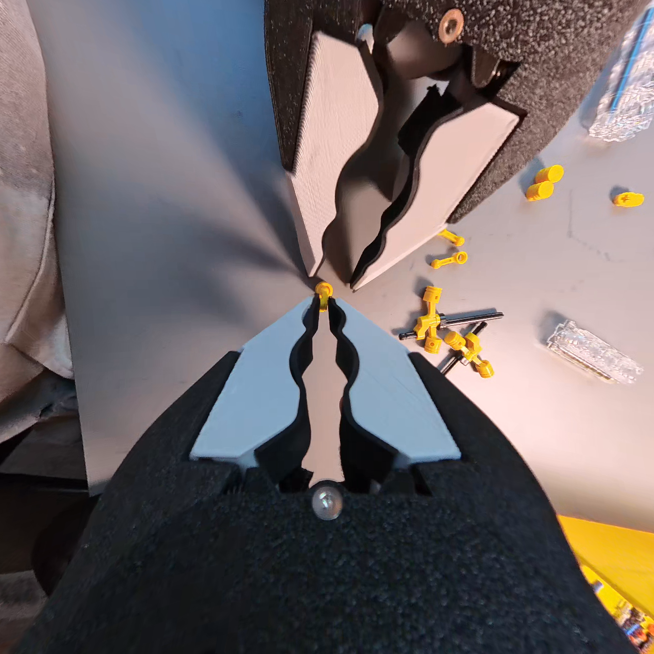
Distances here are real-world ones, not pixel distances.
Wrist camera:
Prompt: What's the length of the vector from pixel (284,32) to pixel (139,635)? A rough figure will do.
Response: 13 centimeters

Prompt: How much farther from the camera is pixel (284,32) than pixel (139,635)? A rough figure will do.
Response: 4 centimeters

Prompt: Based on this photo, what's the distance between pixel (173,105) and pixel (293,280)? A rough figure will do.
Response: 10 centimeters

